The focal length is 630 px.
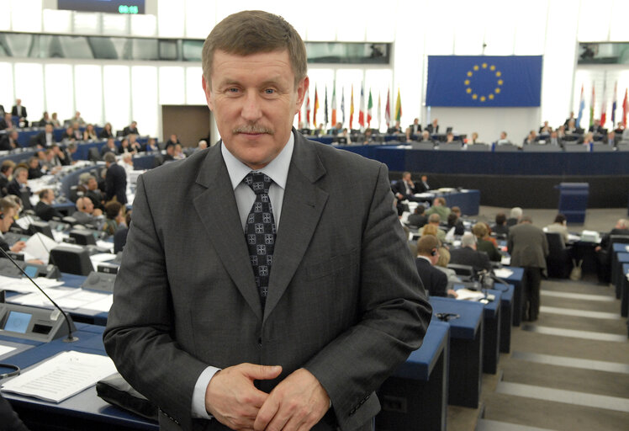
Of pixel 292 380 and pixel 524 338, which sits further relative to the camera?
pixel 524 338

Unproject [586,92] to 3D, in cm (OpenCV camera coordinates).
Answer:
(1037, -469, 2417)

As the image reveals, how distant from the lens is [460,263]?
7.38 metres

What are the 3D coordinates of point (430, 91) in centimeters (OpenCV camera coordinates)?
(422, -453, 2316)

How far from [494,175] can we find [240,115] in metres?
16.0

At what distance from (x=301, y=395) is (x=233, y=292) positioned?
27 centimetres

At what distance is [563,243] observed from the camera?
34.7 feet

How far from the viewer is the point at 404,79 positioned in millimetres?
25109

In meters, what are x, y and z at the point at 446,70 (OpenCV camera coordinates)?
(4.71, -5.19, 22.70)

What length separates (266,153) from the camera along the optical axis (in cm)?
141

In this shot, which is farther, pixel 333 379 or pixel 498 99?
pixel 498 99

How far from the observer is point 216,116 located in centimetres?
142

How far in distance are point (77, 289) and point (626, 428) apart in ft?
15.0

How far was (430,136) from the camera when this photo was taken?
21172mm

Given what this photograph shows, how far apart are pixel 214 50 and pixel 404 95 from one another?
80.1ft

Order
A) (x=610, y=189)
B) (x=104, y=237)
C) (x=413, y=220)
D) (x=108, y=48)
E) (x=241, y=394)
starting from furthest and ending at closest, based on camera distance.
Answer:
(x=108, y=48) → (x=610, y=189) → (x=413, y=220) → (x=104, y=237) → (x=241, y=394)

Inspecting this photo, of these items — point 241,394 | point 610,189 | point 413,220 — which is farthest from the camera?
point 610,189

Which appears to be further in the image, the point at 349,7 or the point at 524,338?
the point at 349,7

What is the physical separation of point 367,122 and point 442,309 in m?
20.7

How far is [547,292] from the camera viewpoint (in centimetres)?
1012

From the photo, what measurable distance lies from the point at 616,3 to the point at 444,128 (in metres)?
7.76

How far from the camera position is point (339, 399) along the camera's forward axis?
1.36m

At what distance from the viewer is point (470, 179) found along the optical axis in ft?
54.9
